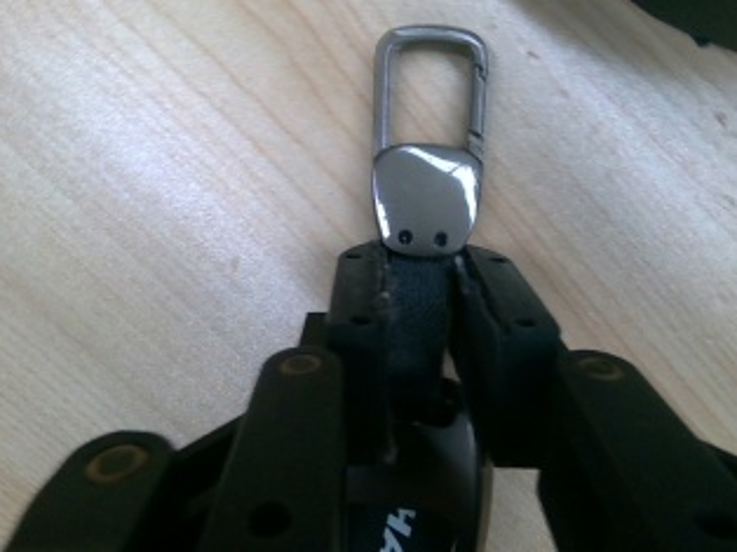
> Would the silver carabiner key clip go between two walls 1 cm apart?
no
